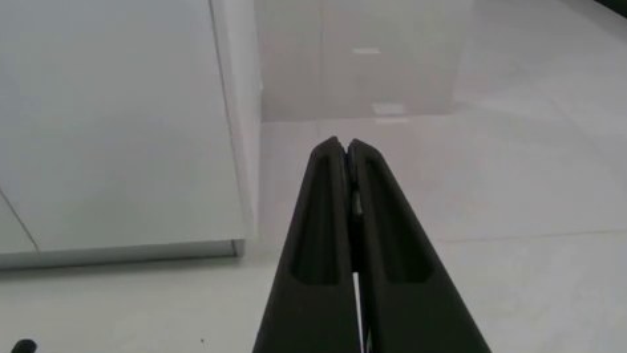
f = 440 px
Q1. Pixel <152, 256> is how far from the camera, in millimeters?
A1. 882 mm.

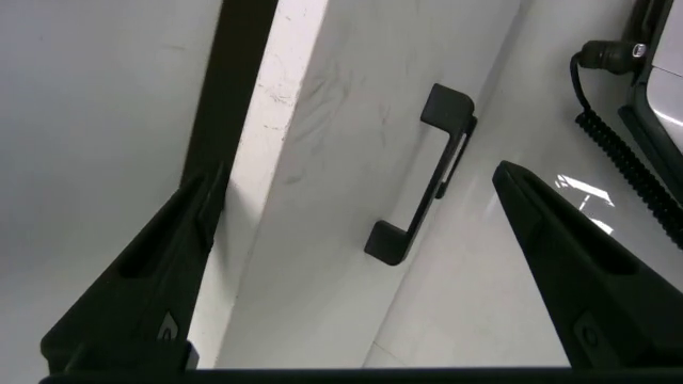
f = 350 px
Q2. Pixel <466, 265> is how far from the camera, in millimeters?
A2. 587 mm.

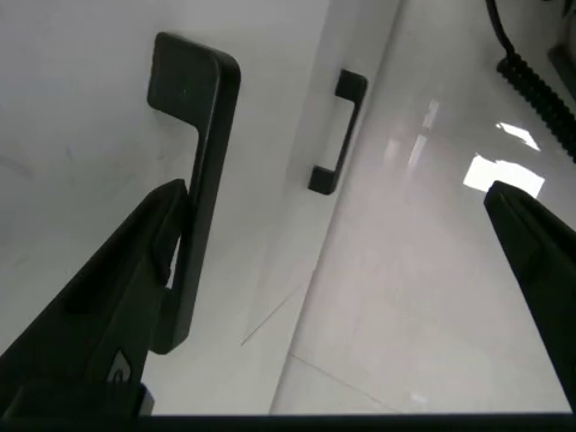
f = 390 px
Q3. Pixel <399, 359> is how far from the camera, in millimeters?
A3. 573 mm.

